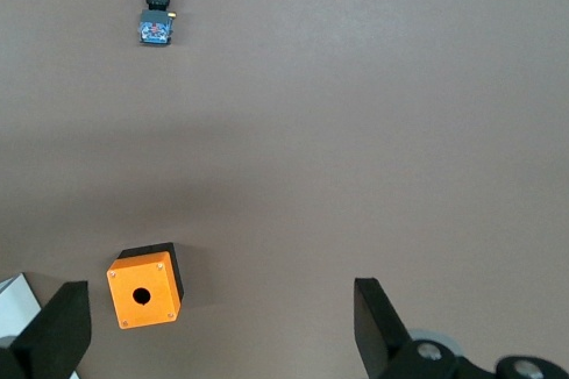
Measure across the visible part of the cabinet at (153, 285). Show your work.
Physical size ≈ 8.2 cm
Opposite edges: (111, 292), (179, 281)
Size in the image = √((179 − 111)² + (292 − 281)²) = 69 px
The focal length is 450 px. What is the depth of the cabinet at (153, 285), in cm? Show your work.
Depth = focal length × physical size / size in the image = 450 × 8.2 / 69 = 53.5 cm
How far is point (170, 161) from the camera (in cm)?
58.6
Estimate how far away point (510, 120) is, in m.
0.57
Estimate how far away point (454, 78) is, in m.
0.56
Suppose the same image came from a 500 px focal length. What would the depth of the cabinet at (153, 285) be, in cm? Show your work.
Depth = focal length × physical size / size in the image = 500 × 8.2 / 69 = 59.4 cm
